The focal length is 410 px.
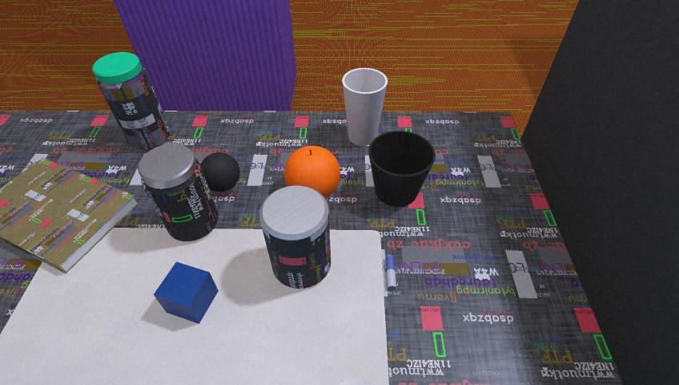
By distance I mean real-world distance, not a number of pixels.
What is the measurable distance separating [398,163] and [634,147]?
11.20 inches

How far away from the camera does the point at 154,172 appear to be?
0.460 meters

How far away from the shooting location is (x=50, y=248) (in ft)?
1.691

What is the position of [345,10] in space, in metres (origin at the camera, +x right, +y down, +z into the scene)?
(0.038, -1.160, 2.601)

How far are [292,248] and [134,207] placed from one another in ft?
0.955

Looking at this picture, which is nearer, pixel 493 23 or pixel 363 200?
pixel 363 200

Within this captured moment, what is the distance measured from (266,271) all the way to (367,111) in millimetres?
272

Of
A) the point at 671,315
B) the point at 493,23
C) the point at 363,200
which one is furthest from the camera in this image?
the point at 493,23

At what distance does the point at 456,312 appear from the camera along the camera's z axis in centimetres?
47.2

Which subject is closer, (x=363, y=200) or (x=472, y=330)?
(x=472, y=330)

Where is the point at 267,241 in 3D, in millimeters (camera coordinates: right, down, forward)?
(-78, 53, 442)

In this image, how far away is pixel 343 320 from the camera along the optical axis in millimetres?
467

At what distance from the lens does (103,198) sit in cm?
57.0

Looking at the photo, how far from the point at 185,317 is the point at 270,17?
1362 millimetres

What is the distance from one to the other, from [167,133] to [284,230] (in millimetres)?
366

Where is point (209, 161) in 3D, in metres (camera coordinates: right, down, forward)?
(-0.179, -0.042, 0.563)

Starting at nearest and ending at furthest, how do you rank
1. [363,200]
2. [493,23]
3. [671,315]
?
[671,315], [363,200], [493,23]

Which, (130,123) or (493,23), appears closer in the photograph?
(130,123)

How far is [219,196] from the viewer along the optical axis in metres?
0.593

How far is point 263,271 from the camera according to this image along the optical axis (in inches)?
20.07

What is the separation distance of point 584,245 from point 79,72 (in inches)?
95.85

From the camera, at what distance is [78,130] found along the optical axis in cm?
69.6

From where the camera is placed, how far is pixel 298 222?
16.61 inches
